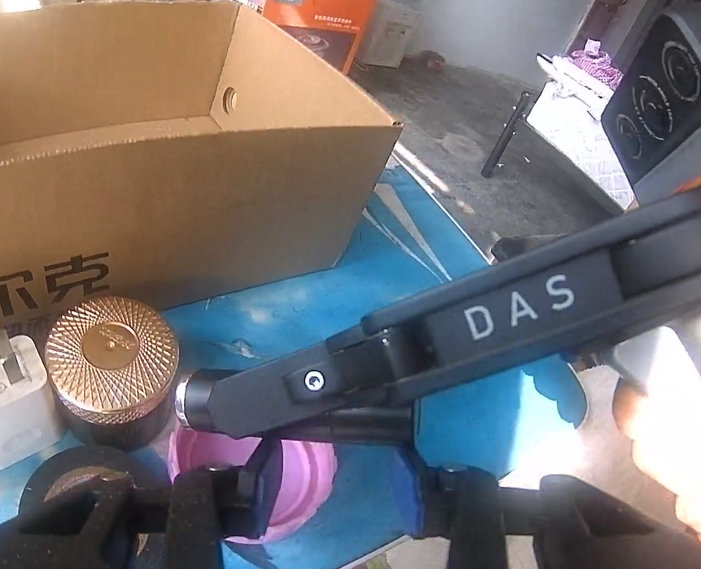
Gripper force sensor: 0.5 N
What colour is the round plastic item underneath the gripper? The round plastic item is pink.
Could you work out the distance between the copper-lidded jar at <112, 370> and point <256, 167> in centimeters? My estimate is 11.2 cm.
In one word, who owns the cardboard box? Unknown
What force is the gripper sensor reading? The gripper force sensor reads 0.5 N.
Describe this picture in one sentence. A black device marked DAS is held over a blue tabletop with an open cardboard box, a jar with a patterned copper-coloured lid, a white plug and a pink round item.
Could you check which is nearer to the camera, point <15, 172> or point <500, 564>? I'd say point <500, 564>.
